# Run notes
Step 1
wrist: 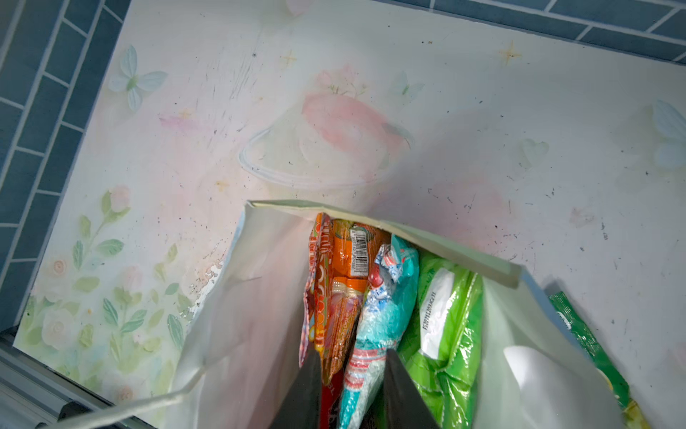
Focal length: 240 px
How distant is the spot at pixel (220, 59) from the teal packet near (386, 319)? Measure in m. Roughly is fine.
0.48
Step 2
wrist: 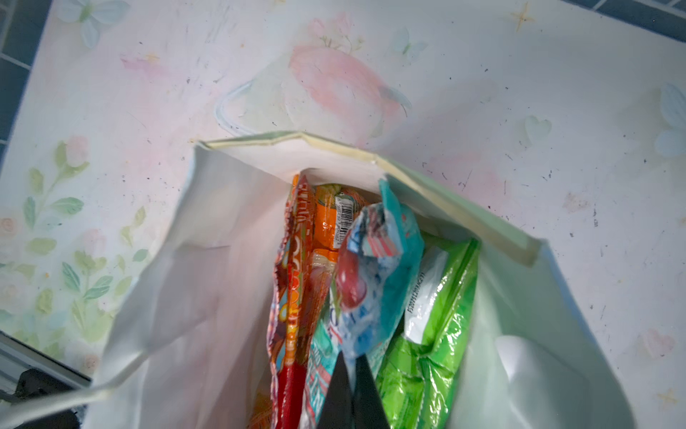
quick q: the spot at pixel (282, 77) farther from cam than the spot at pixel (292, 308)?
yes
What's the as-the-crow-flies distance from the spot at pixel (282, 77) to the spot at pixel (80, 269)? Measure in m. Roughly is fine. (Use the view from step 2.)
0.40
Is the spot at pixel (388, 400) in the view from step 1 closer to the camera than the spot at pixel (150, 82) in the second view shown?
yes
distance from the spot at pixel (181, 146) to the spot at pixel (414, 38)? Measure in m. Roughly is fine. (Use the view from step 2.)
0.36
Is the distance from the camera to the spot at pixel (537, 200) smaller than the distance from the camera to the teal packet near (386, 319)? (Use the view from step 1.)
no
